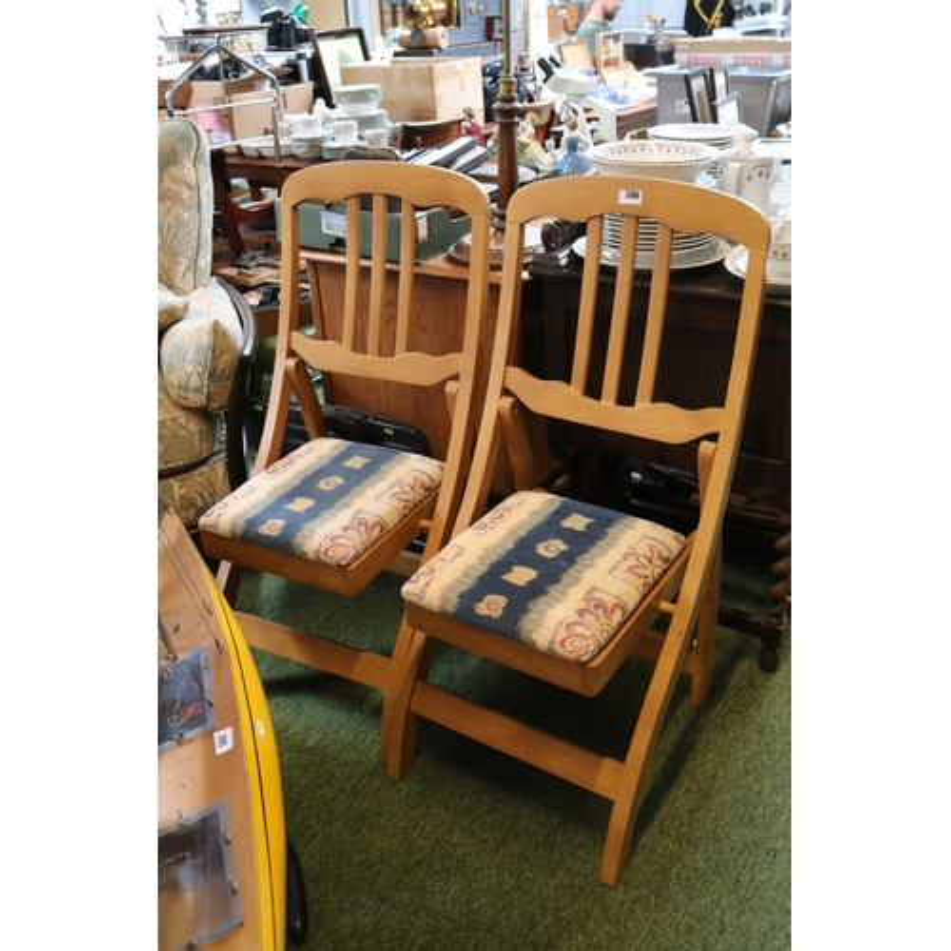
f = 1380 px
Please, the length of the decorative platter at (676, 259)? A rough figure will do.
1 foot
Find the distance between the cardboard box at (335, 231) and the camera.
(A) 5 feet
(B) 2 feet
(C) 1 foot
(D) 9 feet
(D)
From the upholstered armchair at (196, 335), how far is the chair seat cushion at (546, 573)?
(A) 5 feet
(B) 3 feet
(B)
Quick one: depth of the chair seat cushion at (546, 573)?
(A) 4 feet
(B) 8 feet
(B)
Any idea how far the ceramic bowl at (653, 158) is from the cardboard box at (335, 231)?
(A) 2 feet
(B) 1 foot
(A)
